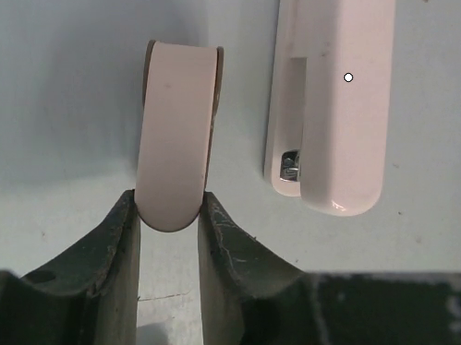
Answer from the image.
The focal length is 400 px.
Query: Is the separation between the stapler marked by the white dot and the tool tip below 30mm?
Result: no
